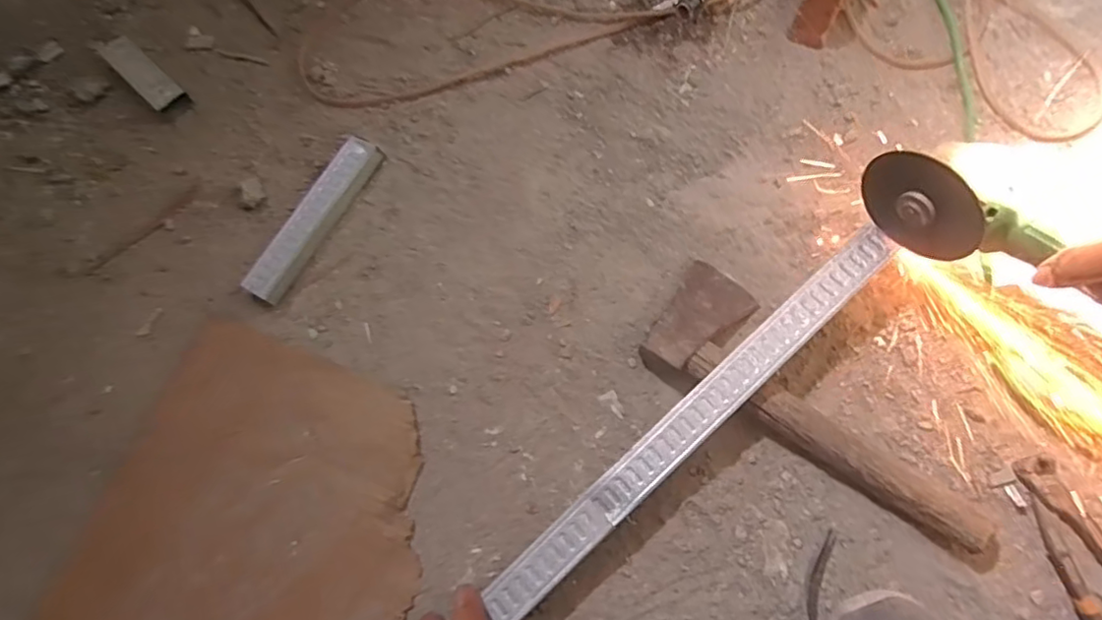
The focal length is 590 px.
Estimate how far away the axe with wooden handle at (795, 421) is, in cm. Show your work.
Endpoints: (647, 332), (996, 535)
Physical size ≈ 34.8 cm
Apparent size = sqrt((996 - 647)^2 + (535 - 332)^2) = 404 px
Depth = focal length * physical size / apparent size = 590 * 34.8 / 404 = 50.8 cm
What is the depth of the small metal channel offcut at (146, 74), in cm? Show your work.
Endpoints: (109, 41), (172, 102)
Physical size ≈ 9.5 cm
Apparent size = sqrt((172 - 109)^2 + (102 - 41)^2) = 88 px
Depth = focal length * physical size / apparent size = 590 * 9.5 / 88 = 63.7 cm
